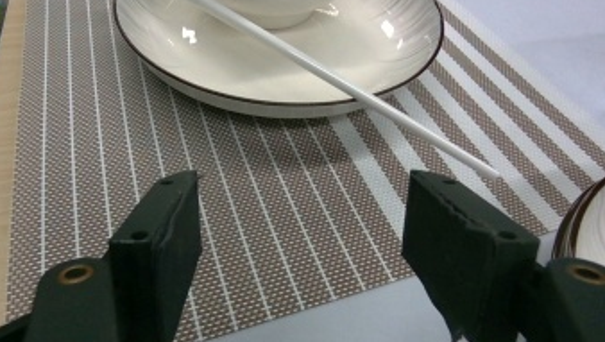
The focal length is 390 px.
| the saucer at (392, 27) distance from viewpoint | 9.7 in |
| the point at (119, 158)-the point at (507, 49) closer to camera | the point at (119, 158) |
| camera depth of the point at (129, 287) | 2.6 in |
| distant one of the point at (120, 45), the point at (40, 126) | the point at (120, 45) |
